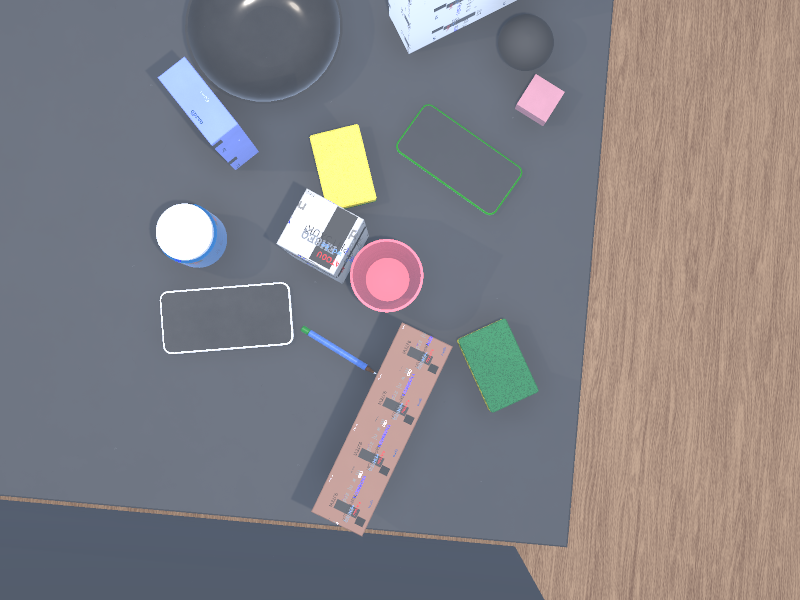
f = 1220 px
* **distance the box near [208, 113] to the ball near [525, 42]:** 0.39 m
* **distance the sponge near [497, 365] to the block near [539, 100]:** 0.32 m
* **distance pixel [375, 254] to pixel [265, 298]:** 0.15 m
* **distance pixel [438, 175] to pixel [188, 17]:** 0.35 m
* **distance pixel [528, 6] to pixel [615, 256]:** 0.77 m
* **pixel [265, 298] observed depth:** 1.47 m
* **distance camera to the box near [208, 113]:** 1.30 m
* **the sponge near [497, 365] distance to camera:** 1.44 m
